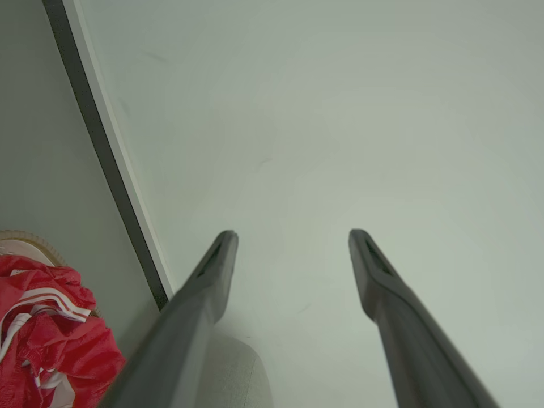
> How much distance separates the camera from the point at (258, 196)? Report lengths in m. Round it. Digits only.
0.63
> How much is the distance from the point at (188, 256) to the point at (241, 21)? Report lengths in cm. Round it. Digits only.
55
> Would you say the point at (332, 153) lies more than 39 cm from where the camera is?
yes
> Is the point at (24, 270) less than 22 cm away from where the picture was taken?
no
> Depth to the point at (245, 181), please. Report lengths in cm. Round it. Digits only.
62
